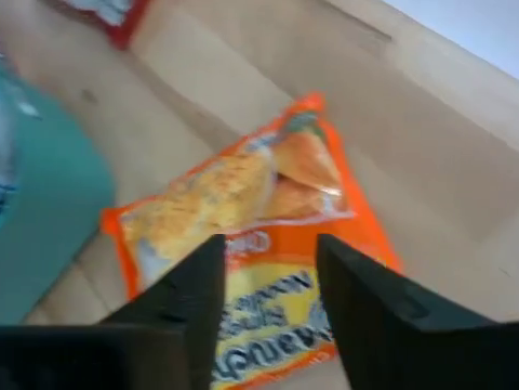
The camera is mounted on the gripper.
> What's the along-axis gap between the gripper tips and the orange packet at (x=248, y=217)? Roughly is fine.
About 2 in along the axis.
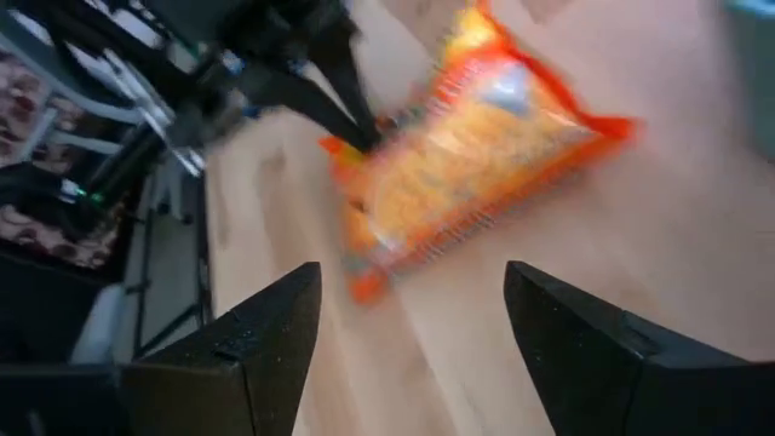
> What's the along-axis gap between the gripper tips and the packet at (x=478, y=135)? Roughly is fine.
About 3 in along the axis.
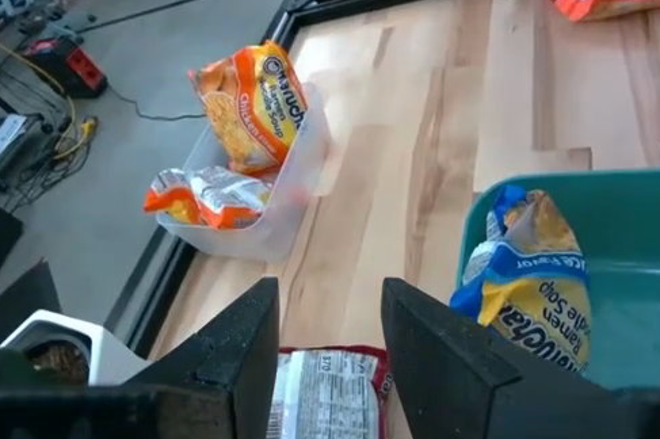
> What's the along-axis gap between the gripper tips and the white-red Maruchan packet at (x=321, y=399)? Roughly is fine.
About 5 in along the axis.
